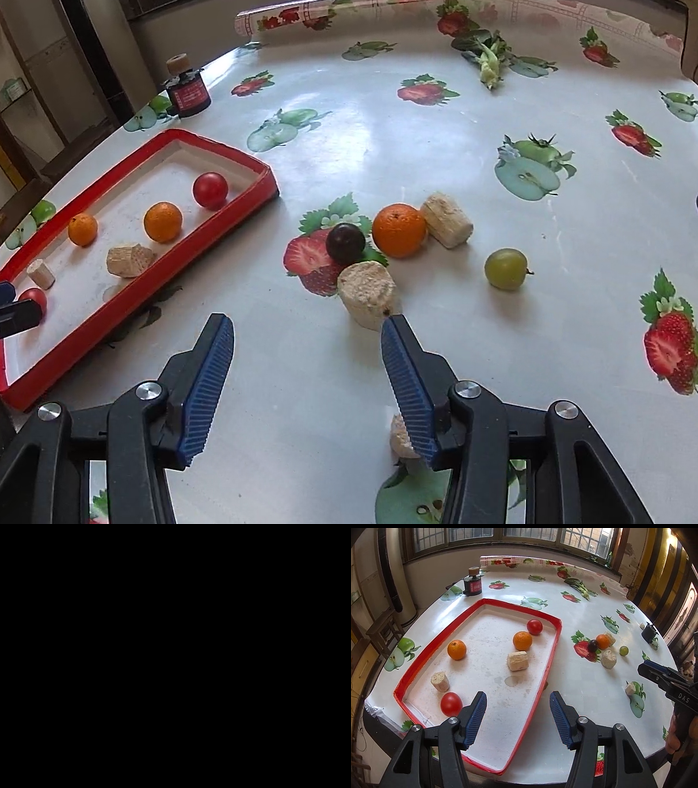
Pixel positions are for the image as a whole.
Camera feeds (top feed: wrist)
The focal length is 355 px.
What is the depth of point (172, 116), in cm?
49.5
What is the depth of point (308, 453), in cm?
16.0
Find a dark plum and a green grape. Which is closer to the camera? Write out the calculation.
Dark plum: at (345, 243), depth: about 23.1 cm
Green grape: at (507, 269), depth: about 18.7 cm
Comparison: 18.7 < 23.1
Answer: green grape
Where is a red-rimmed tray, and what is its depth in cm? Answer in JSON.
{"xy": [135, 296], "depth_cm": 23.3}
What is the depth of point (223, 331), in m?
0.11
